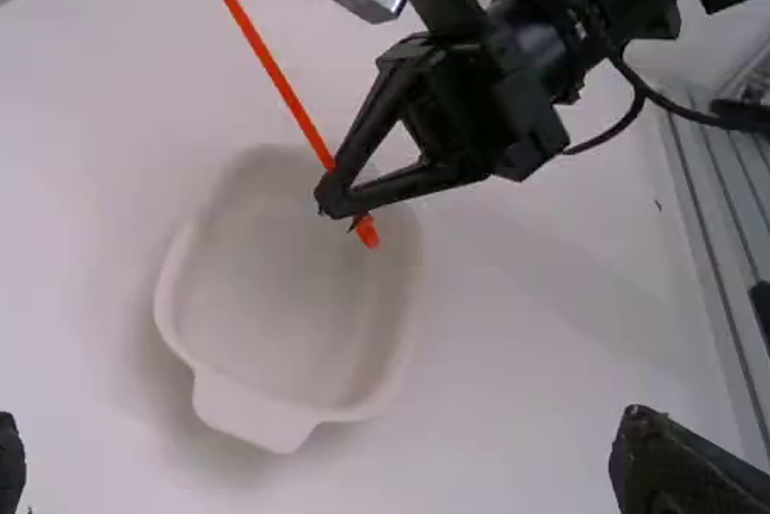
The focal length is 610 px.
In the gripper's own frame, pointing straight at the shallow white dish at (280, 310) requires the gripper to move down.
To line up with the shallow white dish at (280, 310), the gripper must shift left.
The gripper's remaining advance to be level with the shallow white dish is 248 mm.
